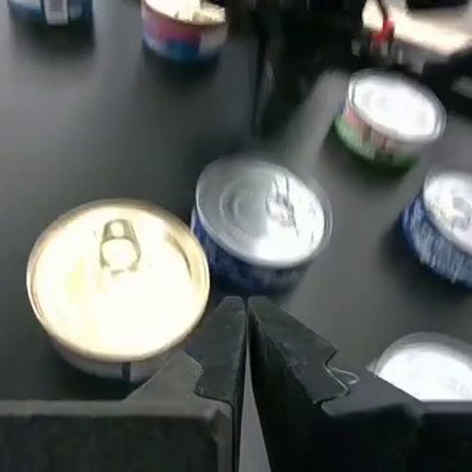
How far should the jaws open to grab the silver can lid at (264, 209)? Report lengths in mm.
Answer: 85 mm
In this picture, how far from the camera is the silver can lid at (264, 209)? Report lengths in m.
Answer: 0.264 m
